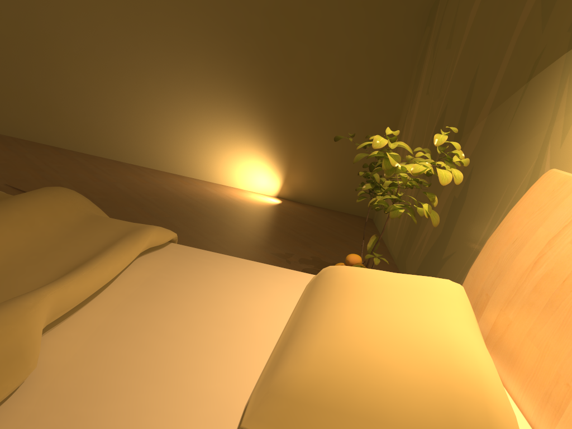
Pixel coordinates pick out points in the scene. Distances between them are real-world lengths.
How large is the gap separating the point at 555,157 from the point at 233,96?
3080mm

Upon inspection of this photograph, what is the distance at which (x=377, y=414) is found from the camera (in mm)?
797

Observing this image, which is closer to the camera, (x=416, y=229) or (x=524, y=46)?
(x=524, y=46)

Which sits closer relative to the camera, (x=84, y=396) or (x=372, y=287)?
(x=84, y=396)

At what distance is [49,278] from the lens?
1.12 metres

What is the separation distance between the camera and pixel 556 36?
1789 mm

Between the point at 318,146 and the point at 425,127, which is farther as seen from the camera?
the point at 318,146

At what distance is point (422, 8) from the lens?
13.2ft

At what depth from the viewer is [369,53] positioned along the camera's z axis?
4.13 meters

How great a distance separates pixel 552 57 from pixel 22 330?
185 cm

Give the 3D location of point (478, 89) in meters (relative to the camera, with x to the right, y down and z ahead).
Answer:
(0.96, -0.62, 2.47)

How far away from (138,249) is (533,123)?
1452 millimetres

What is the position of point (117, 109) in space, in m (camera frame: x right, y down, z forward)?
(-1.47, -0.92, 4.33)

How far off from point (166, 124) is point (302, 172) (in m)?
1.26

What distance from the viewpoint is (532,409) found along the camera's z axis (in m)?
1.07

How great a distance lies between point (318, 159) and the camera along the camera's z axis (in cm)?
436

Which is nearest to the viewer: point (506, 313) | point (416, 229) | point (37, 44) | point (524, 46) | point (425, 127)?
point (506, 313)

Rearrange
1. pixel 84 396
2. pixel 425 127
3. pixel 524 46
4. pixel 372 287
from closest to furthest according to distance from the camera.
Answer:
pixel 84 396, pixel 372 287, pixel 524 46, pixel 425 127

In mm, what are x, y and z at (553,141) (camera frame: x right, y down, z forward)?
(885, -241, 1641)

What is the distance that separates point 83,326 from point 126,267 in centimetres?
34

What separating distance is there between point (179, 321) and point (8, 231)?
1.62ft

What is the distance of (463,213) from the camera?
90.1 inches

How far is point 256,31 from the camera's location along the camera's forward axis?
413 cm
